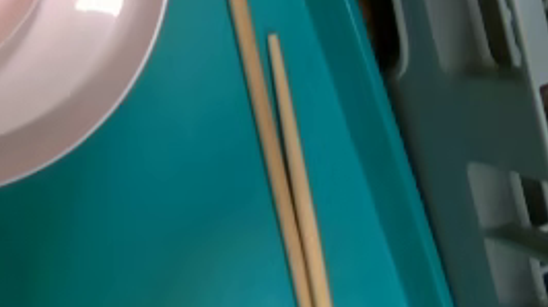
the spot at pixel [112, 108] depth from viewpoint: 10 in
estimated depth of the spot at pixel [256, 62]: 11 in
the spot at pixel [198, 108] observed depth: 11 in
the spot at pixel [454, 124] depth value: 10 in
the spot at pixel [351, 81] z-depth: 11 in
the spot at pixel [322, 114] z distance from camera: 12 in
